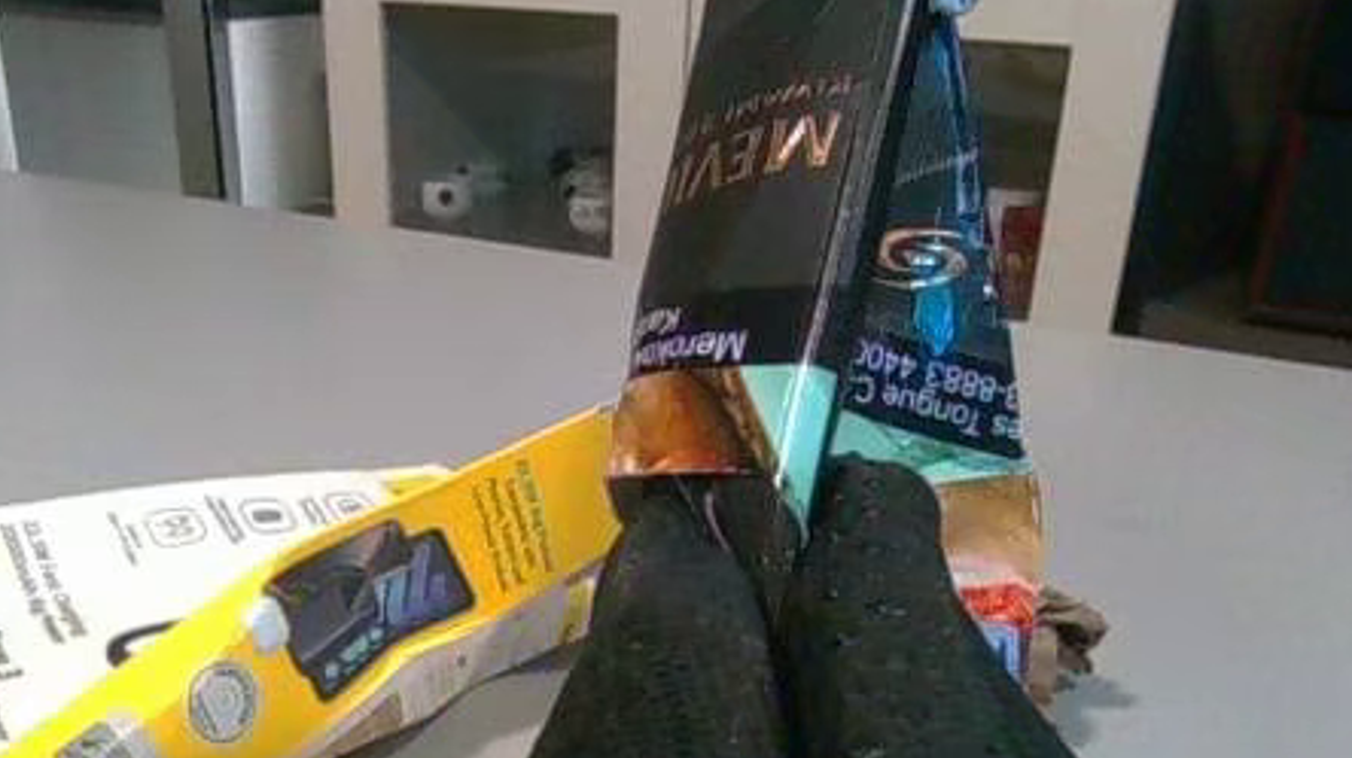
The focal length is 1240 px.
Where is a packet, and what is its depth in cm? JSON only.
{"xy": [814, 312], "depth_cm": 10.2}
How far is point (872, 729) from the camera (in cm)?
6.5
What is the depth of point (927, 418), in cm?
11.6
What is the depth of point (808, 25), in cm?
11.7
